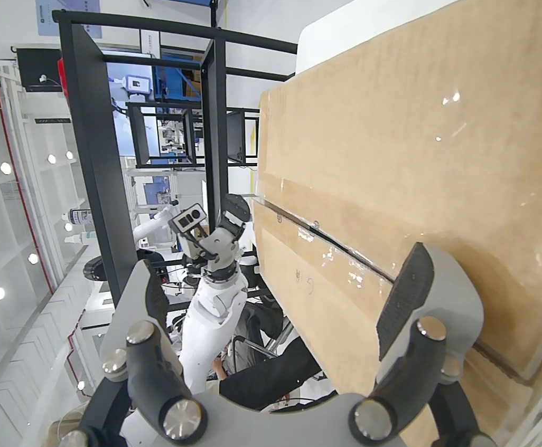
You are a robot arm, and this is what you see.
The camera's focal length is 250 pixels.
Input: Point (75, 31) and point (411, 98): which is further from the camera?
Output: point (75, 31)
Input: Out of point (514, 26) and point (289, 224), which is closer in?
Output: point (514, 26)
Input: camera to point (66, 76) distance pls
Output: approximately 0.576 metres
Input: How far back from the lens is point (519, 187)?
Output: approximately 0.071 metres
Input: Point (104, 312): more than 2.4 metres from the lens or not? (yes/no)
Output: yes
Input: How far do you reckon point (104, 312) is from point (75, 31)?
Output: approximately 5.290 metres
